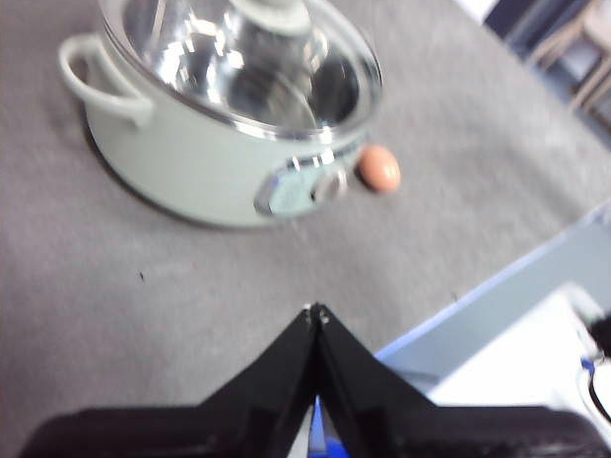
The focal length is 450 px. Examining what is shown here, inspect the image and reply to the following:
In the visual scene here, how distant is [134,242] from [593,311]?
0.539 meters

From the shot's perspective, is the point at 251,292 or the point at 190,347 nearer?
the point at 190,347

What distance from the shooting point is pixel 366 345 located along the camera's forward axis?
1.337 feet

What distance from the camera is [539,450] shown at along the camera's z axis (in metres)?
0.052

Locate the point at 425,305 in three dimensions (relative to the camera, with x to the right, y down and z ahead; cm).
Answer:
(12.4, 8.0, 46.2)

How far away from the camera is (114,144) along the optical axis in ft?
1.160

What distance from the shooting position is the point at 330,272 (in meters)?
0.439

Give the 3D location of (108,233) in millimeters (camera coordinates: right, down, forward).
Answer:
(-160, 4, 371)

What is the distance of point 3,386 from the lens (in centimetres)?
28.6

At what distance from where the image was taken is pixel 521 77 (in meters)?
0.917

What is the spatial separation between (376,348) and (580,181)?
0.563 m

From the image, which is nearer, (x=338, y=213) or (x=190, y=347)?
(x=190, y=347)

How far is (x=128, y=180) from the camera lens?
37.1cm

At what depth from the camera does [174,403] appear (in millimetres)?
320

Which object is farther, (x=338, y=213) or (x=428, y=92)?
(x=428, y=92)

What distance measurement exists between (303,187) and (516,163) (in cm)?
48.6

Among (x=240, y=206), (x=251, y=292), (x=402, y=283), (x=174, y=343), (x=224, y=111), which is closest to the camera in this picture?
(x=224, y=111)

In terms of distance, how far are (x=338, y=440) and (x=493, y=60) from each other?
38.56 inches

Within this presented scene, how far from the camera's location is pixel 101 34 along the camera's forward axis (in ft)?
1.022

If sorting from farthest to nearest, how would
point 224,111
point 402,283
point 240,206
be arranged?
1. point 402,283
2. point 240,206
3. point 224,111

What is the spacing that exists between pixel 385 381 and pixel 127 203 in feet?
1.165

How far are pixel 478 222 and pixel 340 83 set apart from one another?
0.273 m

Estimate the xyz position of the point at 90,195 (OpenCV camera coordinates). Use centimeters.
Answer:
(-18.1, -2.8, 38.3)
